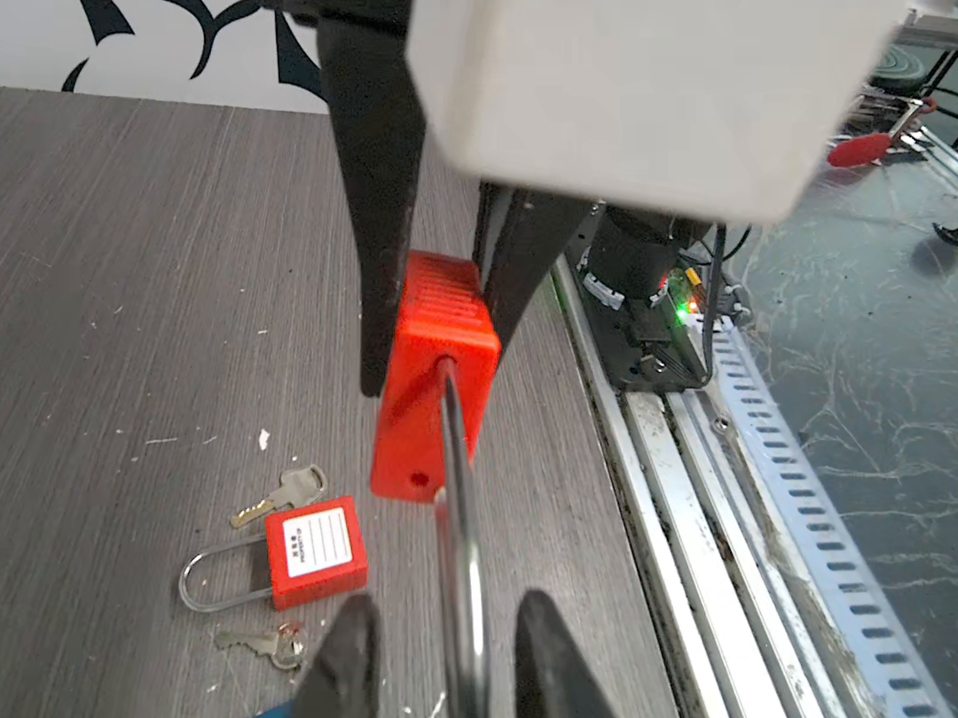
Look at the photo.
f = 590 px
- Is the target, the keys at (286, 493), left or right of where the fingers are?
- left
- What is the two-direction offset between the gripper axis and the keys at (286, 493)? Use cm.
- 8.4 centimetres left; 15.3 centimetres down
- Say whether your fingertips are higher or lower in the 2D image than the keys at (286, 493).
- lower
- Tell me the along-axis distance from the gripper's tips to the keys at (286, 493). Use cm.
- 18.7 centimetres
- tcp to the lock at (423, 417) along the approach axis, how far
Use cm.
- 3.7 centimetres
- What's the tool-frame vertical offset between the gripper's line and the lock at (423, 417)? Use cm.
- 1.1 centimetres up
